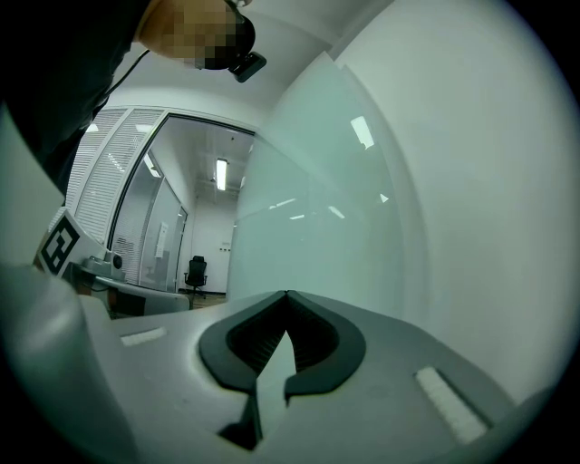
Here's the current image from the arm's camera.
The depth at the point at (x=208, y=111) is 32.9 inches.
Depth comparison of the point at (x=261, y=116) and the point at (x=218, y=118): the farther is the point at (x=261, y=116).
The estimated distance from the point at (x=208, y=111) to the point at (x=228, y=128) is 9.9 inches.
The difference in camera distance, the point at (x=225, y=141) minus the point at (x=228, y=128), is 57.2 inches.
Seen from the camera, the point at (x=204, y=134) lies at a depth of 83.5 inches.
The depth of the point at (x=213, y=139) is 88.9 inches.
